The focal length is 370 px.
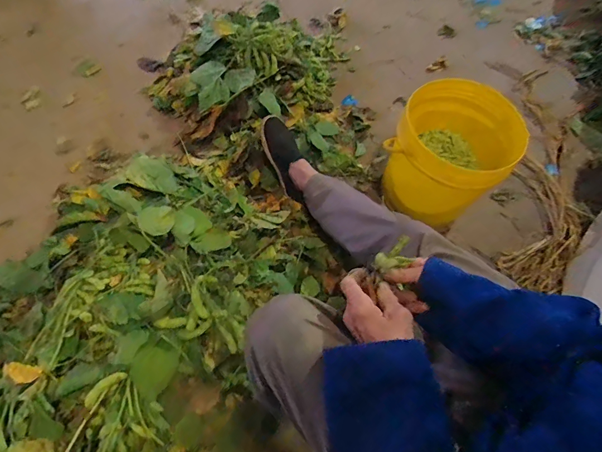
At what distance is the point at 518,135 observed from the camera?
0.834 meters

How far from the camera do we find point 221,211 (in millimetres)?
844

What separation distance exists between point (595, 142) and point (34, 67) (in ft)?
5.600

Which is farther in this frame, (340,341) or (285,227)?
(285,227)

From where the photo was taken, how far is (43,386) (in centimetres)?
56.5

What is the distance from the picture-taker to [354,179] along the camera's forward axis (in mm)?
1012

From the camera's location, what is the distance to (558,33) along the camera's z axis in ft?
4.128

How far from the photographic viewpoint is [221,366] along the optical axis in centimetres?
61.3

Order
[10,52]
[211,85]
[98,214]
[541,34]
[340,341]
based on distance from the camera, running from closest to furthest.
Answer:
[340,341], [98,214], [211,85], [10,52], [541,34]

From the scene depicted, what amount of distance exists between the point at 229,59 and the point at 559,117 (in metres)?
0.990

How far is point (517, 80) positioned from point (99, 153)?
1275 mm

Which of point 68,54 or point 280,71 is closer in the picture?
point 280,71

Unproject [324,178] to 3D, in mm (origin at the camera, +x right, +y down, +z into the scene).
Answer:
(53, -107, 843)

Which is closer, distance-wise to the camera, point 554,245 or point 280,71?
point 554,245

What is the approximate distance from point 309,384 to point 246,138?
730mm

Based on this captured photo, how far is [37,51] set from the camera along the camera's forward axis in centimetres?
122.7

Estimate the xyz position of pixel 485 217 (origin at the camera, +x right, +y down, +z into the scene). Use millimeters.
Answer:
(477, -21, 957)

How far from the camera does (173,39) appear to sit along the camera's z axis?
1.219 metres

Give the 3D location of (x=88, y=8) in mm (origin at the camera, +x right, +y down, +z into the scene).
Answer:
(-794, -812, 1384)

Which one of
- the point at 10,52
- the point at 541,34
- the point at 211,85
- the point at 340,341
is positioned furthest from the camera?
the point at 541,34

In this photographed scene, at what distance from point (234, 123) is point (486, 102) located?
2.032 feet

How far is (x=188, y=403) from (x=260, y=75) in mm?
811

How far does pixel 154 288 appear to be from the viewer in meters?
0.645
